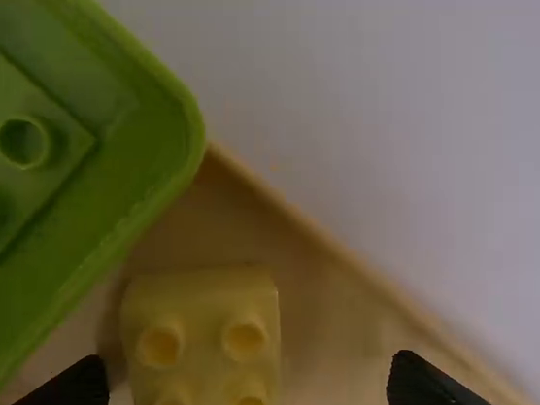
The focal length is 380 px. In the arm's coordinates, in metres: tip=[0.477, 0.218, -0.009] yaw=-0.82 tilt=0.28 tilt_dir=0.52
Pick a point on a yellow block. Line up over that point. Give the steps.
Yellow block: pixel (205, 360)
Where the gripper would land: (249, 374)
Gap right in the picture ≈ -0.010 m
Gap up in the picture ≈ 0.010 m
Picture right, in the arm's axes = (cos(yaw), sin(yaw)) = (cos(-0.82), sin(-0.82)) = (0.682, -0.731)
Picture up, in the arm's axes = (-sin(yaw), cos(yaw)) = (0.731, 0.682)
Move = gap right × picture right + gap up × picture up = -0.010 × (0.682, -0.731) + 0.010 × (0.731, 0.682) = (0.000, 0.014) m
Target = tip + move = (0.477, 0.218) + (0.000, 0.014) = (0.477, 0.232) m
Distance to move = √(0.000² + 0.014²) = 0.014 m
Lined up before moving (within 0.02 m)? 0.014 < 0.02, so yes
